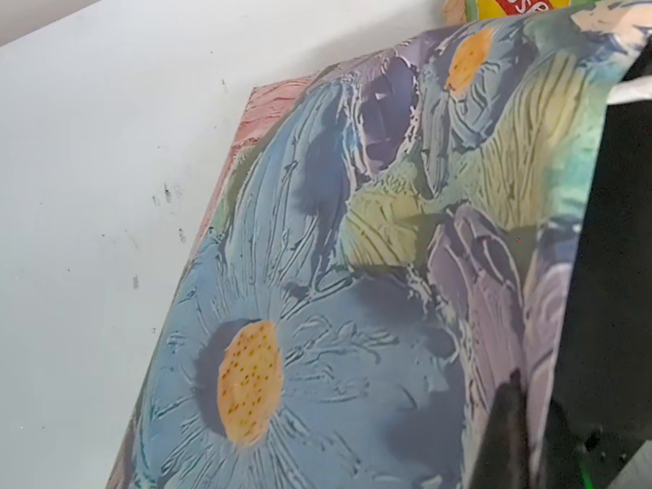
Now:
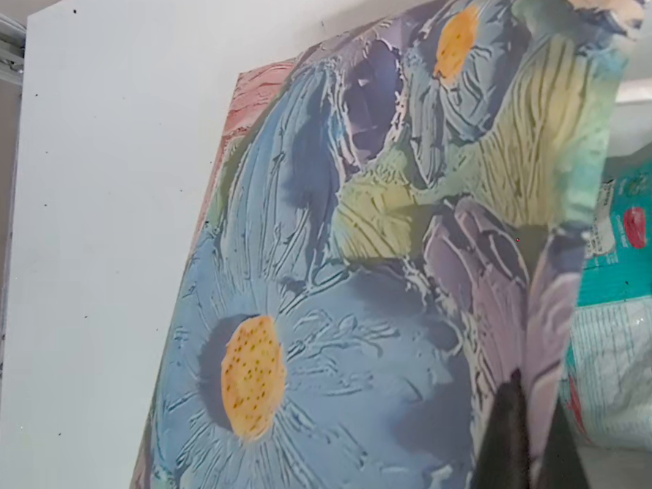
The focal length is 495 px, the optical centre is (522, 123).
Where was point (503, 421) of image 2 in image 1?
on the gripper
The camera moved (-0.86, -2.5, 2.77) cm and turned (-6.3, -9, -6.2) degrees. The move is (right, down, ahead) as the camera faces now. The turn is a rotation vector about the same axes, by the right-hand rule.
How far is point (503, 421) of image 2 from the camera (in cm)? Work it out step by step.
Same point in image 1: it moves with the camera, so can't triangulate
Estimated depth ≈ 8.0 cm
